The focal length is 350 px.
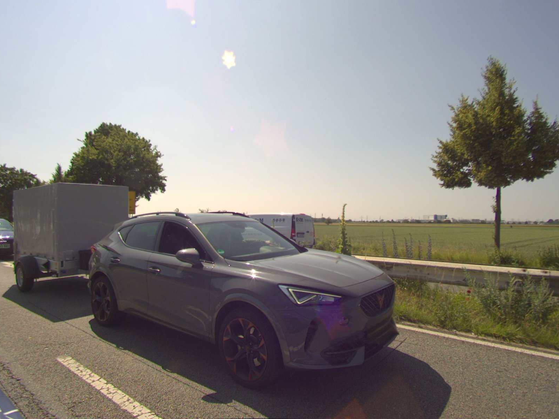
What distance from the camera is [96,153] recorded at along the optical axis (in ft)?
118

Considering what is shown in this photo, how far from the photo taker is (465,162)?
18234mm

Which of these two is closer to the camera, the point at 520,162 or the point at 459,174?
the point at 520,162

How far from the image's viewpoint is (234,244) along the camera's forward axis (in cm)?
487

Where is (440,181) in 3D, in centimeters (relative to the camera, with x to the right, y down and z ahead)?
(848, -144, 1907)

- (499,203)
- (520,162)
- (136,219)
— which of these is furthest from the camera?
(499,203)

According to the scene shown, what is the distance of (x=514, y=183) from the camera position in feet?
54.8

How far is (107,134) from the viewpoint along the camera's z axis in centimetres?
3945

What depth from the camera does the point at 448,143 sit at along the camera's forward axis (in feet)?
60.8

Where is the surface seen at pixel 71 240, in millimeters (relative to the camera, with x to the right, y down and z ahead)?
(-3830, 548, 6190)

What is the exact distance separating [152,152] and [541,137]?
34355 mm

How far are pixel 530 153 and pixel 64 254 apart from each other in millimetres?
18213

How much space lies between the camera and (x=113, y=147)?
3604 cm

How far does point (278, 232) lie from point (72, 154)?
38.6 m

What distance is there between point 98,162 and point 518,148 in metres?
33.6

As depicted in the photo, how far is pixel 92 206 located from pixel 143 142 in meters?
38.0

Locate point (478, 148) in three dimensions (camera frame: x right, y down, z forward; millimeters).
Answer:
(9377, -2804, 17099)

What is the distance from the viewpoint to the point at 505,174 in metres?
17.3

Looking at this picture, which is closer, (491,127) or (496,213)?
(491,127)

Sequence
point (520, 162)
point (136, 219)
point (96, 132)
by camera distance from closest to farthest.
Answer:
1. point (136, 219)
2. point (520, 162)
3. point (96, 132)

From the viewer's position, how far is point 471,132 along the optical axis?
16.8m

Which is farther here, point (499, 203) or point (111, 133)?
point (111, 133)

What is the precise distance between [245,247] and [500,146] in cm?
1587
